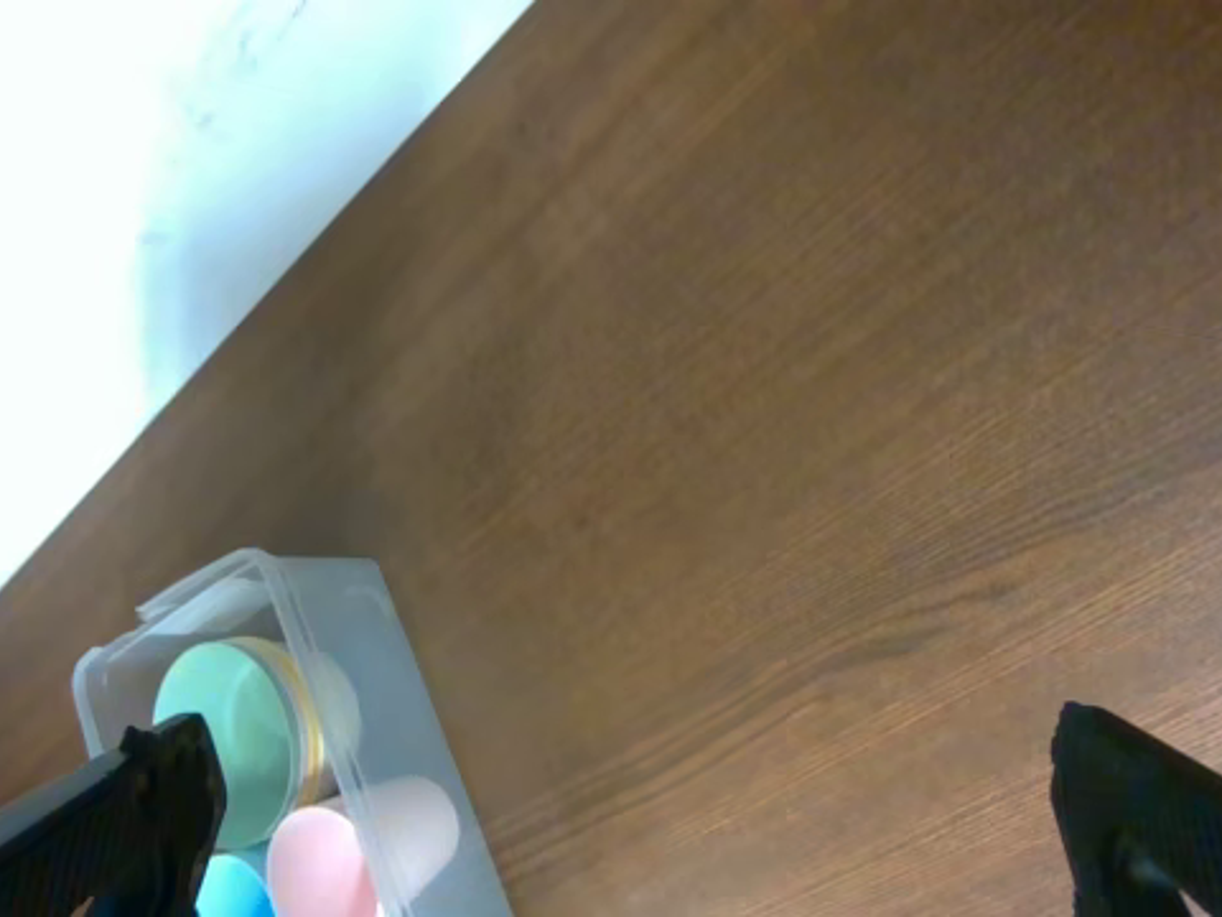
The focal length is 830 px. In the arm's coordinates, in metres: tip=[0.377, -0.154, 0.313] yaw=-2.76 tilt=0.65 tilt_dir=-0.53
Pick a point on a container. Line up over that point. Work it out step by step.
Container: pixel (309, 602)
Where the gripper would land: (913, 578)
Offset right in the image: about -0.306 m
Offset up in the image: about -0.022 m
Image right, in the arm's axes = (cos(yaw), sin(yaw)) = (cos(-2.76), sin(-2.76)) = (-0.928, -0.372)
Image up, in the arm's axes = (-sin(yaw), cos(yaw)) = (0.372, -0.928)
Move = offset right * image right + offset up * image up = -0.306 * (-0.928, -0.372) + (-0.022) * (0.372, -0.928) = (0.276, 0.134) m
New position = tip + move = (0.377, -0.154) + (0.276, 0.134) = (0.653, -0.020) m
Length of the move = sqrt(0.276^2 + 0.134^2) = 0.307 m
Lined up to begin with (within 0.02 m)? 0.307 >= 0.02, so no
